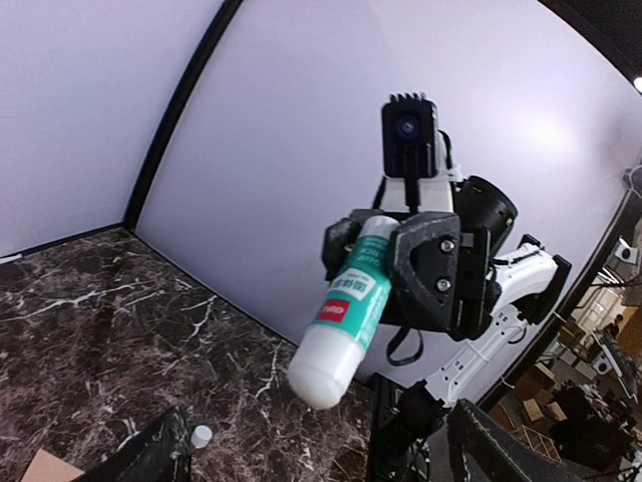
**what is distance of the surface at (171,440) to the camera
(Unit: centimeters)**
The depth is 8cm.

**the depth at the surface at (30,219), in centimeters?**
The depth is 49cm.

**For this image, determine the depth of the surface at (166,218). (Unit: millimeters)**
About 813mm from the camera.

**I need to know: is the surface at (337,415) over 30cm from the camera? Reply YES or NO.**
YES

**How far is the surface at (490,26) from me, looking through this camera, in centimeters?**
Roughly 56cm from the viewpoint.

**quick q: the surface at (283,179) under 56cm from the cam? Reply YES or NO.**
NO

